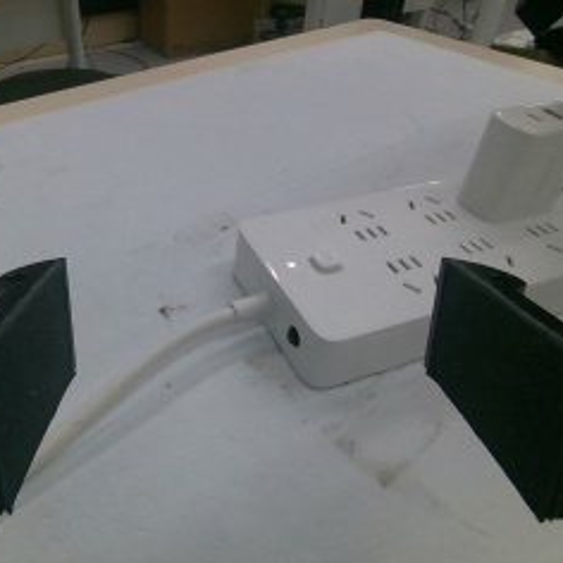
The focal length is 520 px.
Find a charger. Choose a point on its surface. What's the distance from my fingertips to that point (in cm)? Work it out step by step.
Where the fingertips would meet: pixel (249, 320), depth ≈ 11.4 cm
Charger: pixel (526, 156), depth ≈ 23.7 cm
Forward = object depth - fingertip depth = 23.7 - 11.4 = 12.3 cm
Right of the fingertips ≈ 13.8 cm
Down from the fingertips ≈ -6.7 cm
Straight-line distance = √(forward² + right² + down²) = √(12.3² + 13.8² + (-6.7)²) = 19.7 cm
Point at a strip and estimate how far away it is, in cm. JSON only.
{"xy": [418, 246], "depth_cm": 24.1}
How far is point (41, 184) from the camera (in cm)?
33.1
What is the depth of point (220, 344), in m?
0.232
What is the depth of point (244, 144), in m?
0.381
